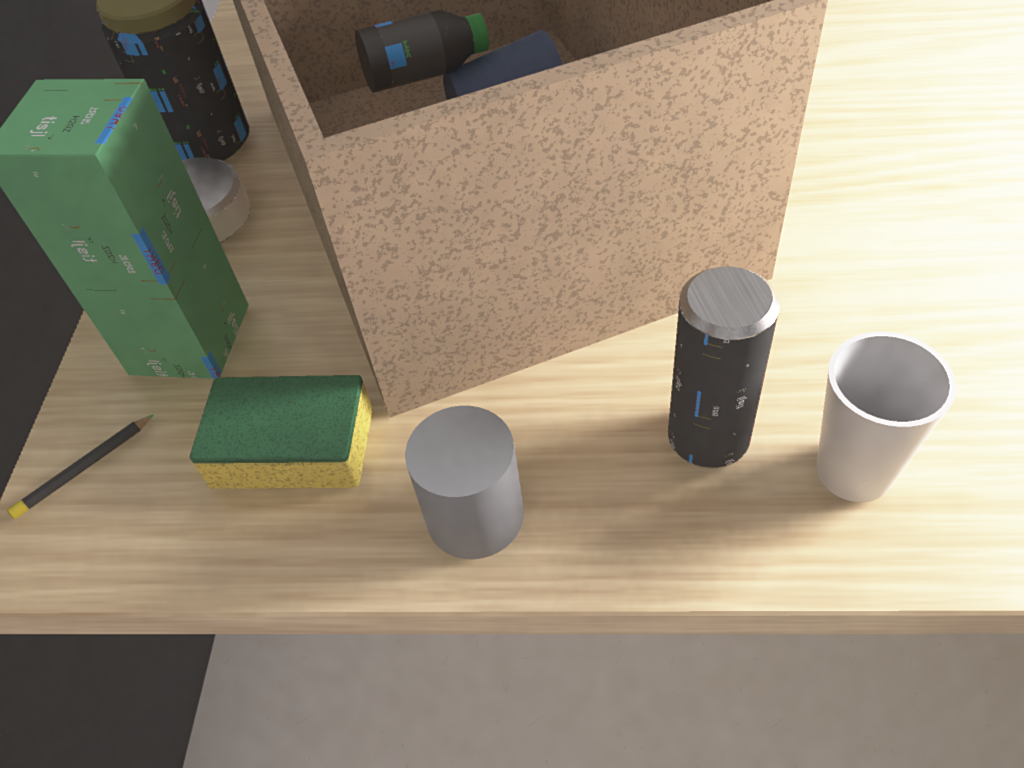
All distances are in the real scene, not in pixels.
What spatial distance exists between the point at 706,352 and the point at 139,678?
43.09 inches

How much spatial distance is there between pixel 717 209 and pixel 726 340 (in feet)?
0.50

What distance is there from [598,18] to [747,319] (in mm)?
416

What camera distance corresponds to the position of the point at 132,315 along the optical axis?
0.61 meters

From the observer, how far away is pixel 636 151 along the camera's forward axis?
52.7 cm

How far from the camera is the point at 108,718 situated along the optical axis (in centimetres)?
118.7

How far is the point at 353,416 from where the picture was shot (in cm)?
57.8

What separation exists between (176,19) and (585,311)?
408 millimetres

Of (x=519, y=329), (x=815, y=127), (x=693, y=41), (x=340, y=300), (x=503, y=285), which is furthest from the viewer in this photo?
(x=815, y=127)

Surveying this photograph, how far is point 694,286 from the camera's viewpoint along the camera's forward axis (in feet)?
1.61

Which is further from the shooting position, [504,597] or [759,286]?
[504,597]

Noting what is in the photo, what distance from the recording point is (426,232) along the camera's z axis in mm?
512

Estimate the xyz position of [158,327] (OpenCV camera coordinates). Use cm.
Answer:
(-24.2, -3.9, 61.5)

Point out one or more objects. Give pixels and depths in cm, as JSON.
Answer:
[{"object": "sponge", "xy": [283, 432], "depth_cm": 57.4}, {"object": "cylinder", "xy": [466, 481], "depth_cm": 49.7}]

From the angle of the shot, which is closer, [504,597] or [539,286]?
[504,597]

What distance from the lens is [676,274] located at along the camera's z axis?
624 mm

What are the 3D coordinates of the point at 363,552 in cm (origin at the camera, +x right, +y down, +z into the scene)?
(-9.2, 10.5, 55.9)

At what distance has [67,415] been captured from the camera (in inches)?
25.50
